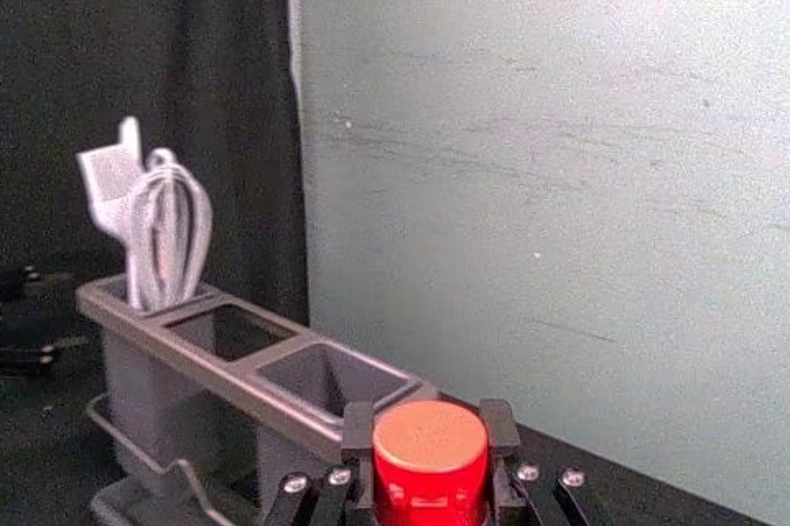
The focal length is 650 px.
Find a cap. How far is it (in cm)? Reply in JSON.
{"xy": [432, 469], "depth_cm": 13.3}
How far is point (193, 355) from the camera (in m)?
0.31
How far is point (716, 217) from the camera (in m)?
0.68
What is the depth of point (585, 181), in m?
0.77
